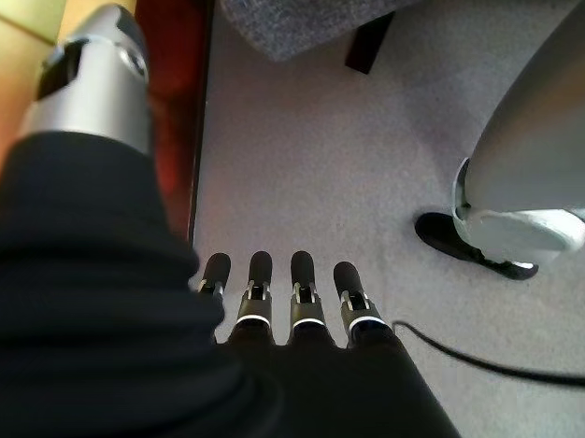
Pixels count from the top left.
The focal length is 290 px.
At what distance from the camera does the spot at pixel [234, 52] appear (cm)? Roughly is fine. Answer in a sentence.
The camera is separated from the spot at pixel [234, 52] by 98 cm.
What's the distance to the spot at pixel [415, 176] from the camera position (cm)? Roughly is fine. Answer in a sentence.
The estimated depth of the spot at pixel [415, 176] from the camera is 69 cm.
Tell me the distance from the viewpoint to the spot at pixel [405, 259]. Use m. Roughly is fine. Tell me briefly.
The depth of the spot at pixel [405, 259] is 0.68 m.
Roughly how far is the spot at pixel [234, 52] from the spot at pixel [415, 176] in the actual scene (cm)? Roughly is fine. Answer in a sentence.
The distance of the spot at pixel [234, 52] from the spot at pixel [415, 176] is about 73 cm.
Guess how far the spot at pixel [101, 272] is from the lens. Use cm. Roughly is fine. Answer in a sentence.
Seen from the camera, the spot at pixel [101, 272] lies at a depth of 5 cm.
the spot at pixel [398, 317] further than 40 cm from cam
Yep.
